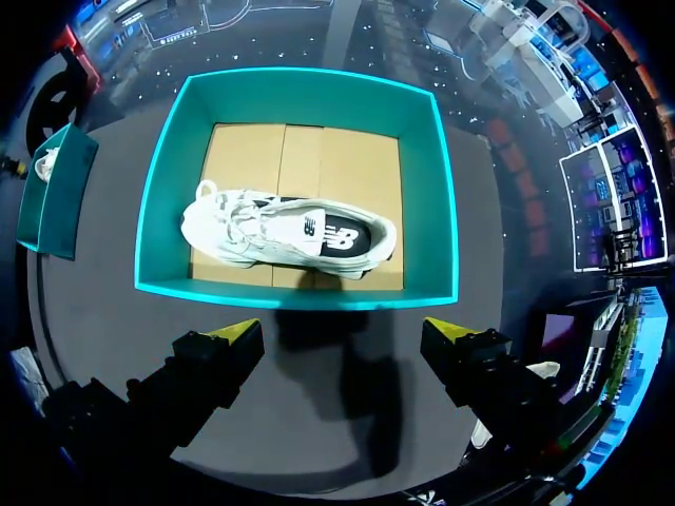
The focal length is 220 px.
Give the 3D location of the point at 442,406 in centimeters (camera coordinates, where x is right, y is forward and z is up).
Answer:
(21.5, 35.1, -35.1)

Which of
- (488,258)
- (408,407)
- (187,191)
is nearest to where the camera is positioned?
(187,191)

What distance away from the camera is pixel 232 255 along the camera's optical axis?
24.8cm

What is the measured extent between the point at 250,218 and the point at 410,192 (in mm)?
245

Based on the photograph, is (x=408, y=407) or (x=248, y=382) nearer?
(x=248, y=382)

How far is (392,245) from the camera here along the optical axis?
0.759 ft

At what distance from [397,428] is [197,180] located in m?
0.599

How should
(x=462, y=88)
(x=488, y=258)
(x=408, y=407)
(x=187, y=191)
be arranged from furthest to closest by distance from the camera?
1. (x=462, y=88)
2. (x=488, y=258)
3. (x=408, y=407)
4. (x=187, y=191)

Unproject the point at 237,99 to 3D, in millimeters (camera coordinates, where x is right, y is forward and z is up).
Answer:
(-166, 273, 228)

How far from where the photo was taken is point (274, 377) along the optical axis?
308 mm

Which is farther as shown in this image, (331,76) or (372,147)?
(372,147)

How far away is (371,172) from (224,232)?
0.258m

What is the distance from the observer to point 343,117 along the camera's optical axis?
0.337m

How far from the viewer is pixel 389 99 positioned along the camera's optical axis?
0.284 metres

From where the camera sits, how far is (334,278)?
1.117 feet

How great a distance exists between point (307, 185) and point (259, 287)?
175 mm

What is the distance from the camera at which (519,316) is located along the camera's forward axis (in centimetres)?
42.1

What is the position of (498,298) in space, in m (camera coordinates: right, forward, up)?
(0.350, 0.404, -0.125)

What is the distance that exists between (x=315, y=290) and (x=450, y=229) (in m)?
0.201

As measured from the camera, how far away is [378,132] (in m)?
0.376

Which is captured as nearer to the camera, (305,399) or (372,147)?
(305,399)

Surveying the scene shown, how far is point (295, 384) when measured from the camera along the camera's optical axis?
31.2 cm

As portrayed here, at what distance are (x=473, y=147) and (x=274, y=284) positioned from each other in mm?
525
